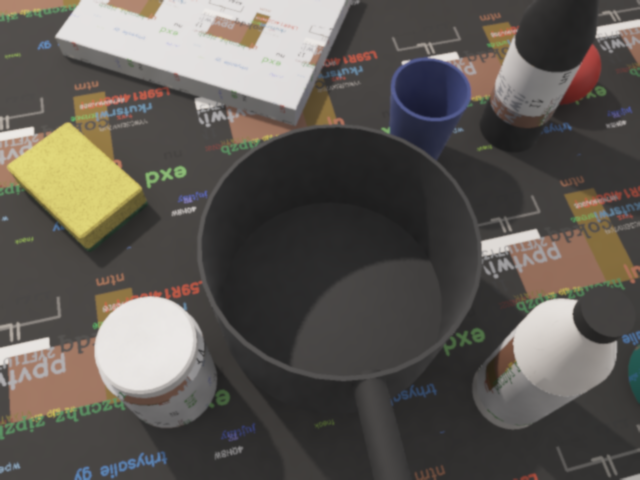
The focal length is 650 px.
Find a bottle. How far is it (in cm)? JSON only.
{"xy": [552, 357], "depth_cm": 39.0}
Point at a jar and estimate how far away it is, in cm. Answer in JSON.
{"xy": [156, 362], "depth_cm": 41.9}
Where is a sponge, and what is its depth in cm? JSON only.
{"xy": [78, 186], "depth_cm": 56.5}
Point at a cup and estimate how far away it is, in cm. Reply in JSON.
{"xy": [428, 99], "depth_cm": 59.4}
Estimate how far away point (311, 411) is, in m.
0.513
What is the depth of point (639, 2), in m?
0.731
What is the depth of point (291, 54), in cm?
64.5
